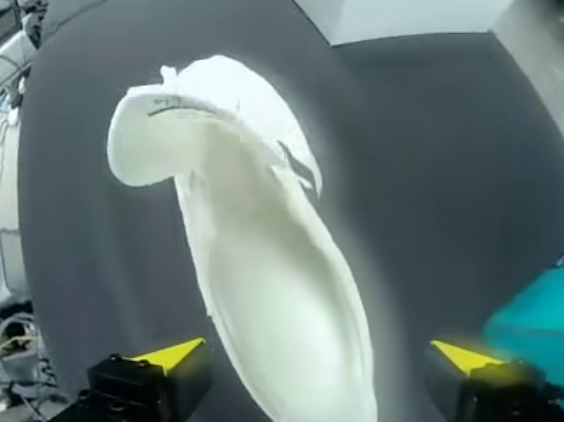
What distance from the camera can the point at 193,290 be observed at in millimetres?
229

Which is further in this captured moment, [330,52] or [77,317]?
[330,52]

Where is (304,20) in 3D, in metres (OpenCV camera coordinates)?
(0.019, -0.230, 0.310)

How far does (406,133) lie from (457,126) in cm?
7.1

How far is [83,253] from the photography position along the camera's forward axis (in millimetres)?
234

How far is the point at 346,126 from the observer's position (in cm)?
27.2

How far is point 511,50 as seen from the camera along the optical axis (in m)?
0.33

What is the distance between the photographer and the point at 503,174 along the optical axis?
26.9 cm

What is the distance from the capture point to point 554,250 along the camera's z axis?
24.9cm

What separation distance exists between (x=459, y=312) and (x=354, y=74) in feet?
0.85

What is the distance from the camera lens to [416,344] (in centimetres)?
22.1

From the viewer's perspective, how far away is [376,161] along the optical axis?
10.37 inches

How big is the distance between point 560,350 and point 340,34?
360mm

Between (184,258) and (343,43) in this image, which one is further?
(343,43)

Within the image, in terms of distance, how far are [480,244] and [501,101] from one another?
0.21 m

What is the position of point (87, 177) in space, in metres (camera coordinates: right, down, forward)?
(-0.192, -0.037, 0.252)

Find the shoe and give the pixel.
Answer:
[260, 248]

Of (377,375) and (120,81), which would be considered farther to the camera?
(120,81)
